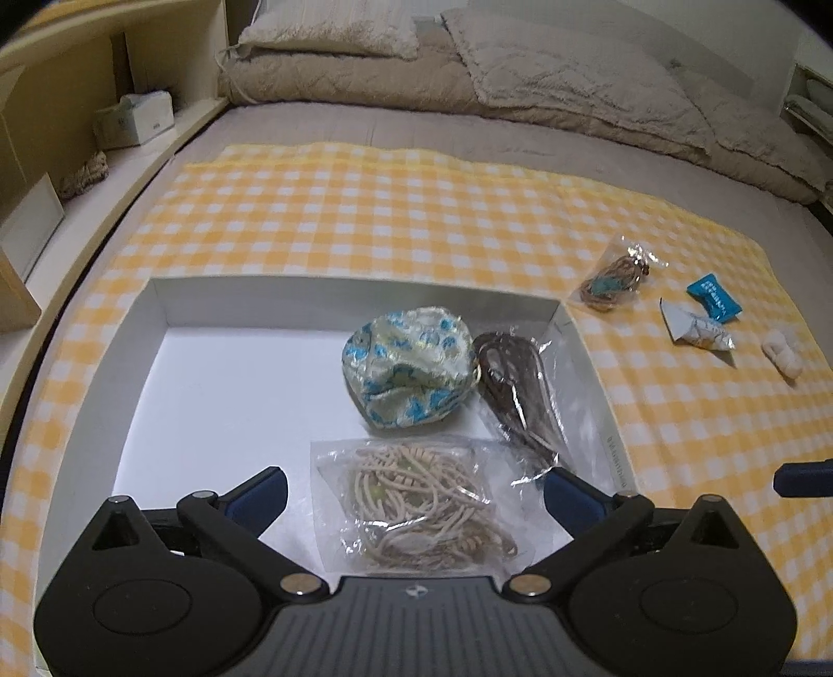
- the blue-patterned cloth pouch near (409, 367) width estimate: 7.7cm
- the yellow checked cloth near (701, 424) vs the blue-patterned cloth pouch near (409, 367) farther: The yellow checked cloth
